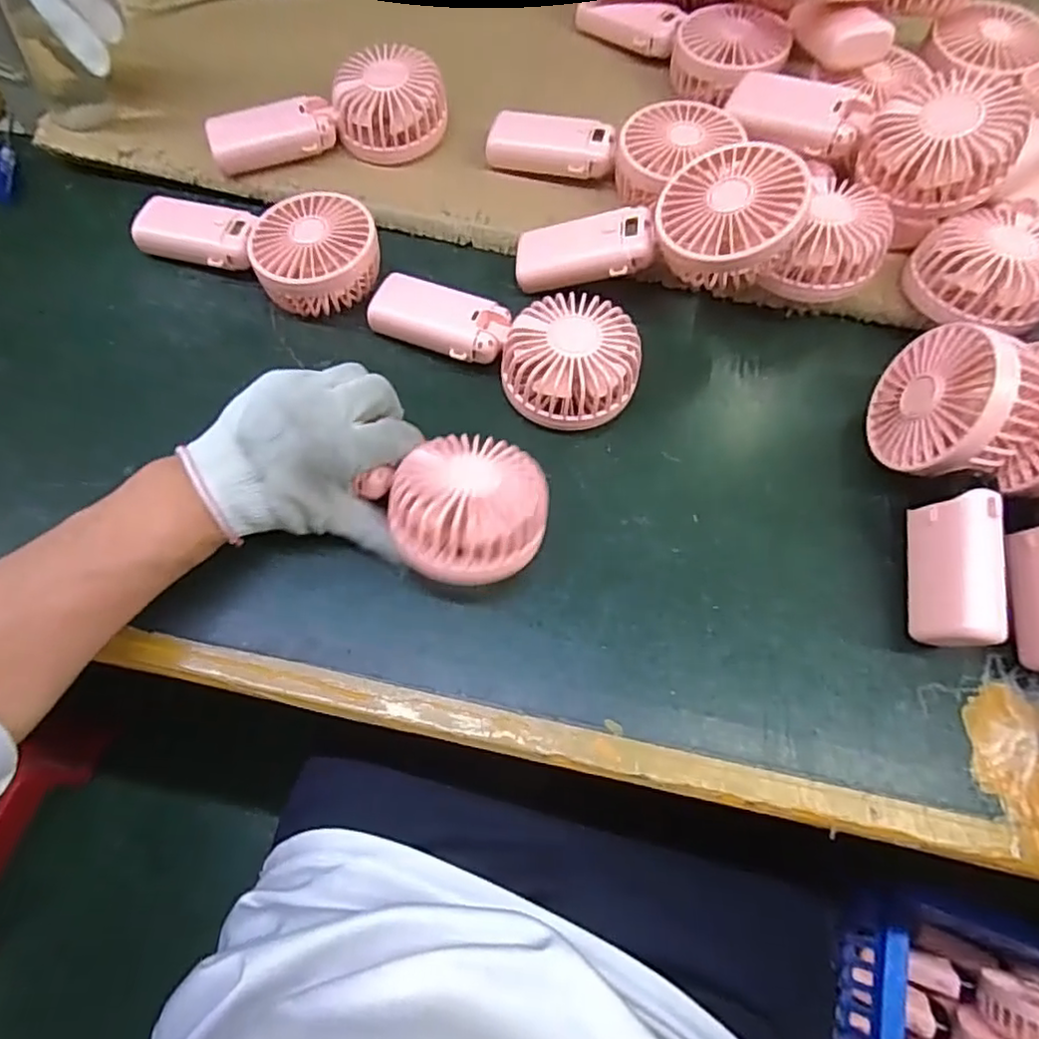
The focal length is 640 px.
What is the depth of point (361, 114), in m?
0.47
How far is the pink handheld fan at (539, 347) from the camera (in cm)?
43.1
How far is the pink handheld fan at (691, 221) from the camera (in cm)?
43.4
